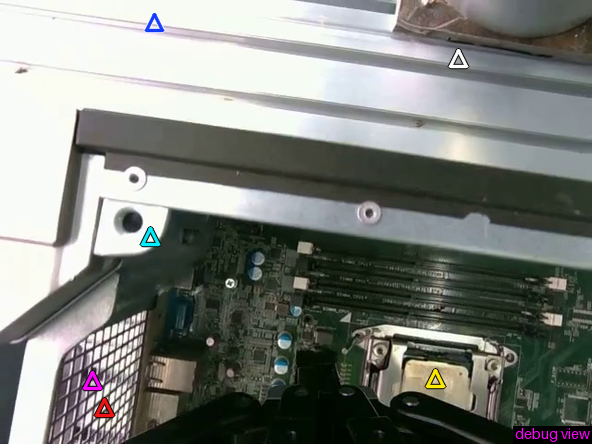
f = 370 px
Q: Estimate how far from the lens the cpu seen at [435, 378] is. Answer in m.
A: Approximately 0.215 metres.
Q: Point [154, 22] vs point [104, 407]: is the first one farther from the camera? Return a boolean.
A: True
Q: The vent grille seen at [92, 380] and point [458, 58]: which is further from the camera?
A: Point [458, 58].
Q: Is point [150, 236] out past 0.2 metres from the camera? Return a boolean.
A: False
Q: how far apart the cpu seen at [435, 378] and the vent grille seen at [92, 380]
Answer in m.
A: Approximately 0.180 metres.
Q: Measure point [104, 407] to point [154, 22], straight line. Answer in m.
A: Approximately 0.239 metres.
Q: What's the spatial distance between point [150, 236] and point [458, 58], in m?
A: Approximately 0.259 metres.
